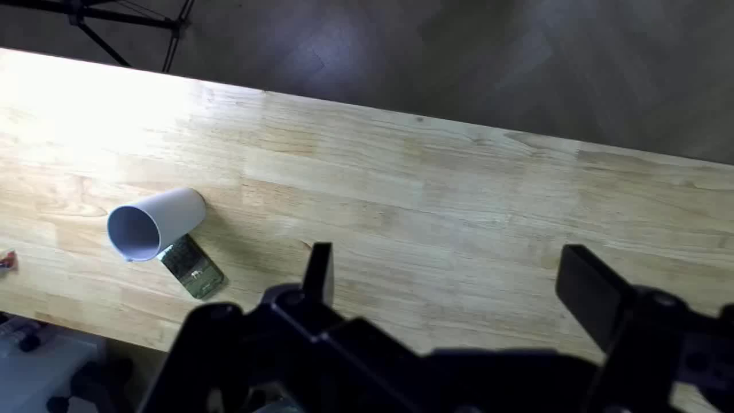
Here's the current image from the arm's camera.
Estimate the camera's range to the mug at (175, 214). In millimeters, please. I'd estimate 612 millimeters.
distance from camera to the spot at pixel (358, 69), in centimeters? Depth: 126.5 centimeters.
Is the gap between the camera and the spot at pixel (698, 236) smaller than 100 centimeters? yes
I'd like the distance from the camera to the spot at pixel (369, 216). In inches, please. 25.6 inches.
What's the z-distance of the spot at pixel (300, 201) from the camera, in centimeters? Roughly 66.4 centimeters.
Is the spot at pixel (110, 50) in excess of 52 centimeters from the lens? yes
